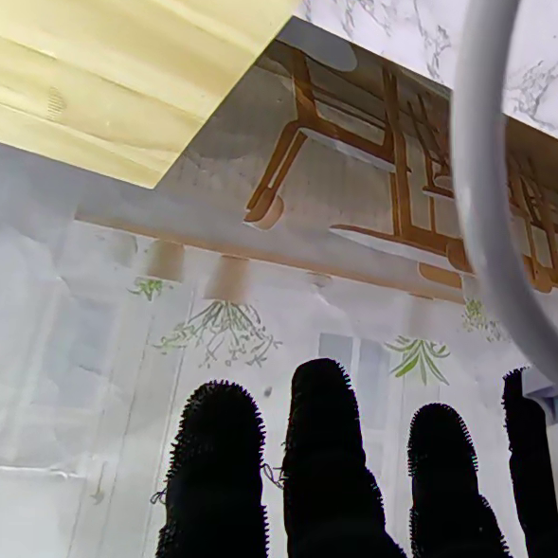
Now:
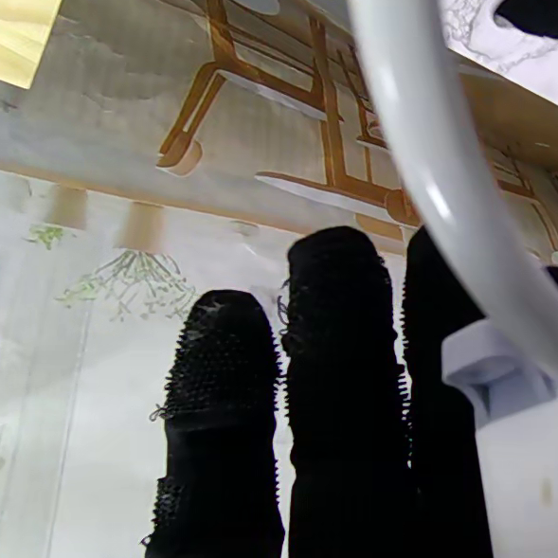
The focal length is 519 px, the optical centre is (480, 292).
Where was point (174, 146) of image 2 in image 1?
[260, 201]
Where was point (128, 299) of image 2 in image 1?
[215, 347]
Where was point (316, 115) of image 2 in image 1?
[387, 167]
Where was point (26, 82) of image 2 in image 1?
[152, 185]
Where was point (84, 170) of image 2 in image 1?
[182, 226]
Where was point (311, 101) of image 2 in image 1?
[382, 154]
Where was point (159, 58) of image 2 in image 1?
[249, 119]
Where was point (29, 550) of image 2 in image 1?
out of view
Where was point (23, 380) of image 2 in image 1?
[123, 421]
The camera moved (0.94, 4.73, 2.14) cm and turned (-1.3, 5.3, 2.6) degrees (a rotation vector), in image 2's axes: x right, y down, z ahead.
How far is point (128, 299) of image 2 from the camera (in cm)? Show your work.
In image 1: (215, 347)
Lens distortion: small
Without the rotation = (215, 347) rotated by (1.3, -5.3, -2.6) degrees = (155, 351)
Parallax in y = 351 - 299 = 52 px
Pixels from centre = 351 - 292 = 59 px
Depth = (focal length × move down - pixels from centre × move ahead) / parallax = (519 × 4.73 - 59 × 2.14) / 52 = (2454.87 - 126.26) / 52 = 2328.61 / 52 = 44.8 cm
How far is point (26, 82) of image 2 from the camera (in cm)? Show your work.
In image 1: (152, 185)
Lens distortion: too large to triangulate
Depth ≈ 26.3 cm
